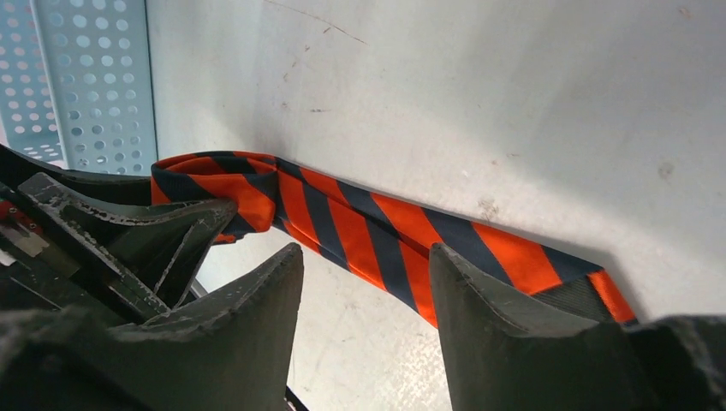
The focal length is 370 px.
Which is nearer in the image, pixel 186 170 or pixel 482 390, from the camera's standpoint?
pixel 482 390

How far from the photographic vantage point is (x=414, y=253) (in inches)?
8.20

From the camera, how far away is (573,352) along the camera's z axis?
0.150ft

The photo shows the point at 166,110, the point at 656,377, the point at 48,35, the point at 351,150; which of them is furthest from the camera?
the point at 166,110

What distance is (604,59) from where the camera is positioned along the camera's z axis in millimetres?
138

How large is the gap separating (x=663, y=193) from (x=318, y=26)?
0.625 feet

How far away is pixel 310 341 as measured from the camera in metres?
0.308

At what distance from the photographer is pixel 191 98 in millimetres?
322

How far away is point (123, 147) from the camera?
0.356 m

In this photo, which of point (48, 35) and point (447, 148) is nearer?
point (447, 148)

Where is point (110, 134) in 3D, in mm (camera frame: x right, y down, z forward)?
(-239, -66, 341)

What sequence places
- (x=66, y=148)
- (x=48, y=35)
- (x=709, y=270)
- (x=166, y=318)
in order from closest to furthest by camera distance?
(x=166, y=318), (x=709, y=270), (x=48, y=35), (x=66, y=148)

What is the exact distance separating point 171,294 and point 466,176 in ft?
0.581

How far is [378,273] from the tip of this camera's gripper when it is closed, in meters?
0.077

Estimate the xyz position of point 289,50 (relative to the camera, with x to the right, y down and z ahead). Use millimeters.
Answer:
(-49, -100, 236)

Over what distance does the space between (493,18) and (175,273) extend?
8.37 inches

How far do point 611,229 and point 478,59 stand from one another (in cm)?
9.3

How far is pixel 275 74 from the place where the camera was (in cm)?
25.0

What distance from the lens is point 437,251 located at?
5.21 inches

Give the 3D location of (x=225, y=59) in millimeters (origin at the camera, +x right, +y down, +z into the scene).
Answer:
(-107, -111, 279)

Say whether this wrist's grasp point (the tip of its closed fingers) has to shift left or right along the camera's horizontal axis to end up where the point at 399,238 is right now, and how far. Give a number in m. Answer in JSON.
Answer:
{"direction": "right", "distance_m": 0.020}

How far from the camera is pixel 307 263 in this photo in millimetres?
282

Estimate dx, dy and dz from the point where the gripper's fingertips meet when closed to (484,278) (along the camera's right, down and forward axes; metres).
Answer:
(0.034, 0.002, -0.047)

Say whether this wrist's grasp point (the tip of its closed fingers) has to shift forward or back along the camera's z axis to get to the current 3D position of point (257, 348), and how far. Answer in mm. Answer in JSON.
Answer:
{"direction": "back", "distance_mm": 59}

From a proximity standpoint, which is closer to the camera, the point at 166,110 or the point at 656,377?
the point at 656,377

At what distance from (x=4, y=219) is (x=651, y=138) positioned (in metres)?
0.239

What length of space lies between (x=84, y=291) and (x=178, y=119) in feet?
0.747
